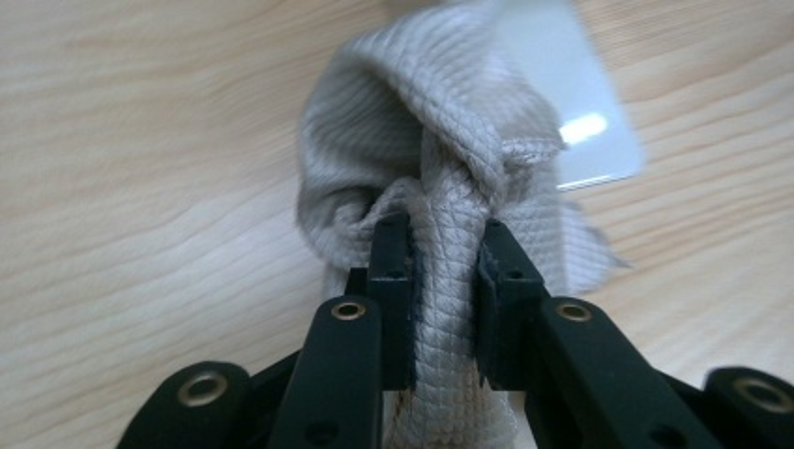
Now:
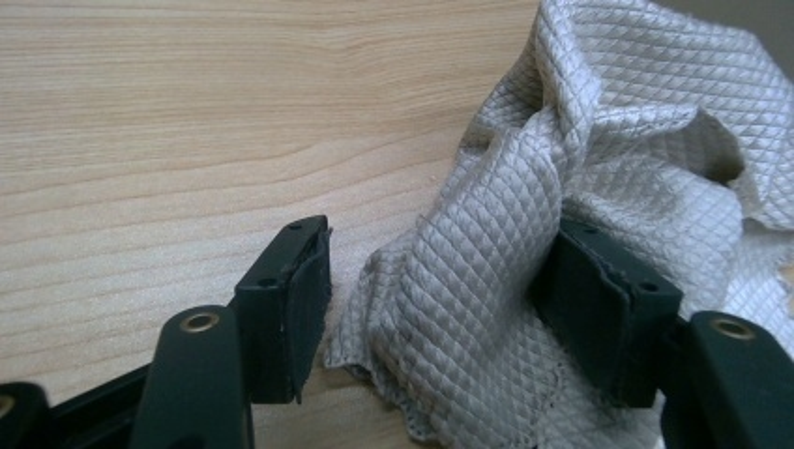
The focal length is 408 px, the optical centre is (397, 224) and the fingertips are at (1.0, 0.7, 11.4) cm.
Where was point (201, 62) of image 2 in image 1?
[78, 137]
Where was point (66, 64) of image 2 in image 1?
out of view
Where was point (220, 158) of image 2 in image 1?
[110, 236]
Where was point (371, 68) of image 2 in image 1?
[239, 112]
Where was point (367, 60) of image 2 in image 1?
[235, 103]
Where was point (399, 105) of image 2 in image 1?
[266, 150]
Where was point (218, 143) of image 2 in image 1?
[106, 221]
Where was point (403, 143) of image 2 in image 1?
[270, 191]
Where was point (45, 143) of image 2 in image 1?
out of view
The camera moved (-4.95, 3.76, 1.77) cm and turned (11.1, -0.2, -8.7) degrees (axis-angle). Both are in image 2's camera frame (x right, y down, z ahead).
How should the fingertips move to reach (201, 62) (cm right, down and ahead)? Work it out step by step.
Same point in image 1: (78, 137)
Lens distortion: small
With the camera's turn undone = (78, 137) rotated by (-11.1, 0.2, 8.7) degrees = (101, 172)
Shift in y = 172 - 62 = 110 px
Pixels from centre = 172 - 224 = -52 px
Depth = (focal length · move down - pixels from centre · move ahead) / shift = (408 · 3.76 - (-52) · 1.77) / 110 = (1534.08 - (-92.04)) / 110 = 1626.12 / 110 = 14.8 cm
Right of the camera = (x - centre x) · depth / focal length = (201 - 397) · 14.8 / 408 = -7.1 cm
Down from the camera = (y - centre y) · depth / focal length = (62 - 224) · 14.8 / 408 = -5.9 cm
Offset = (right, down, depth) - fingertips = (-7.1, -5.9, 14.8) - (1.0, 0.7, 11.4) = (-8.1, -6.6, 3.4) cm
Between the fingers? no
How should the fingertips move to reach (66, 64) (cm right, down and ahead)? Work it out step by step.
Same point in image 1: out of view, so can't triangulate
Depth ≈ 14.2 cm
Right of the camera ≈ -11.6 cm
Down from the camera ≈ -5.7 cm
Offset = (right, down, depth) - fingertips = (-11.6, -5.7, 14.2) - (1.0, 0.7, 11.4) = (-12.6, -6.4, 2.8) cm
Between the fingers? no
